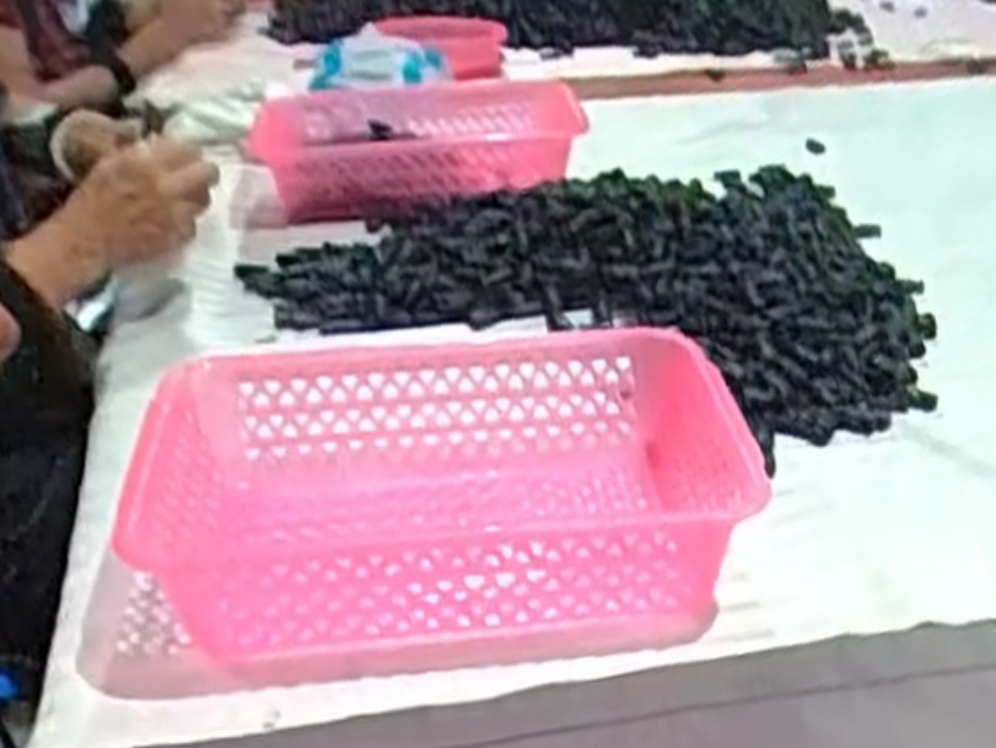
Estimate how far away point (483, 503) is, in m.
0.690
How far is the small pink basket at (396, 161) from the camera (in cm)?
132.6
